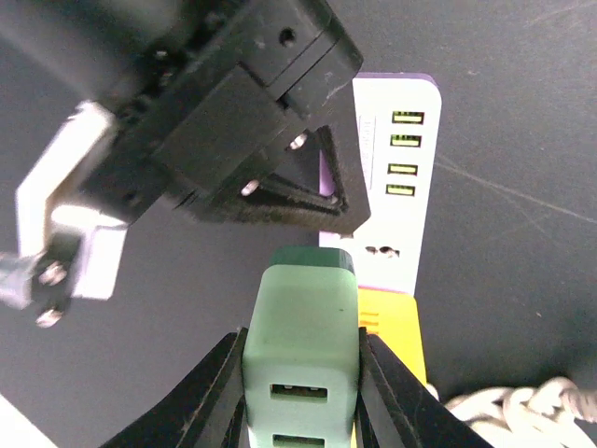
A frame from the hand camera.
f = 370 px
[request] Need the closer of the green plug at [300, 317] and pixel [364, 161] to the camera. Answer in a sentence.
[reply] Of the green plug at [300, 317] and pixel [364, 161], the shallower in depth is the green plug at [300, 317].
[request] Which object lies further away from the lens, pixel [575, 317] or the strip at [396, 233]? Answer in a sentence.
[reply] From the camera's viewpoint, the farther of pixel [575, 317] and the strip at [396, 233] is pixel [575, 317].
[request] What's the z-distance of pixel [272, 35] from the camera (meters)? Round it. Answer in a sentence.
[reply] From the look of it, pixel [272, 35] is 0.07 meters from the camera.
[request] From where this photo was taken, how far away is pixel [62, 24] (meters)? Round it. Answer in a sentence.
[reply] From the look of it, pixel [62, 24] is 0.07 meters from the camera.
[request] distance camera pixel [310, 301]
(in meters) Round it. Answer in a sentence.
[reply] The picture puts pixel [310, 301] at a depth of 0.09 meters.
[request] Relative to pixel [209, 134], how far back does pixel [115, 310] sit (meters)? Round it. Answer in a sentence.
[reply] Taking pixel [209, 134] as the reference, pixel [115, 310] is farther away by 0.21 meters.
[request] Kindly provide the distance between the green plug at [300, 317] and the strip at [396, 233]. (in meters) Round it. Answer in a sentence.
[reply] The 3D distance between the green plug at [300, 317] and the strip at [396, 233] comes to 0.10 meters.
